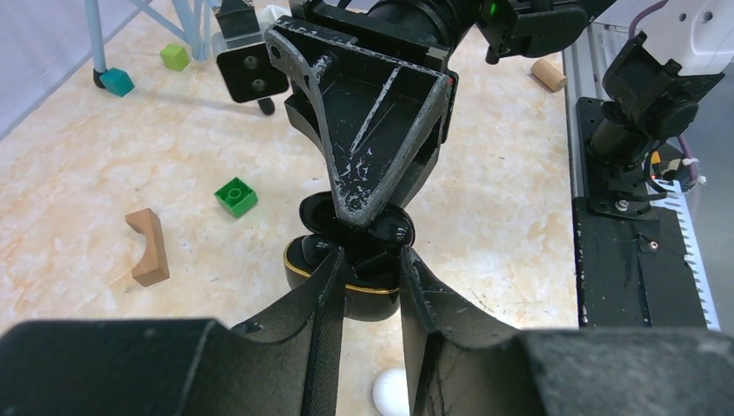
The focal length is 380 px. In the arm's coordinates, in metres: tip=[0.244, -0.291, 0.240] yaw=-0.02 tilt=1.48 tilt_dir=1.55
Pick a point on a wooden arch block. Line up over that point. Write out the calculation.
Wooden arch block: at (149, 247)
Spot straight below the gripper: (373, 260)
Error right in the image ≈ -0.223 m
Error up in the image ≈ 0.108 m
Image right, in the arm's axes = (cos(yaw), sin(yaw)) = (cos(-0.02), sin(-0.02)) = (1.000, -0.020)
Image up, in the arm's axes = (-sin(yaw), cos(yaw)) = (0.020, 1.000)
Move = error right × image right + error up × image up = -0.223 × (1.000, -0.020) + 0.108 × (0.020, 1.000) = (-0.221, 0.112) m
Goal = tip + move = (0.244, -0.291) + (-0.221, 0.112) = (0.023, -0.179) m
Distance to move = √((-0.221)² + 0.112²) = 0.248 m
Lined up before the move (within 0.02 m)? 0.248 ≥ 0.02, so no
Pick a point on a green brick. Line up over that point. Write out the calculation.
Green brick: at (235, 196)
Spot straight below the gripper: (373, 260)
Error right in the image ≈ -0.157 m
Error up in the image ≈ 0.180 m
Image right, in the arm's axes = (cos(yaw), sin(yaw)) = (cos(-0.02), sin(-0.02)) = (1.000, -0.020)
Image up, in the arm's axes = (-sin(yaw), cos(yaw)) = (0.020, 1.000)
Move = error right × image right + error up × image up = -0.157 × (1.000, -0.020) + 0.180 × (0.020, 1.000) = (-0.153, 0.183) m
Goal = tip + move = (0.244, -0.291) + (-0.153, 0.183) = (0.091, -0.108) m
Distance to move = √((-0.153)² + 0.183²) = 0.239 m
Lined up before the move (within 0.02 m)? 0.239 ≥ 0.02, so no
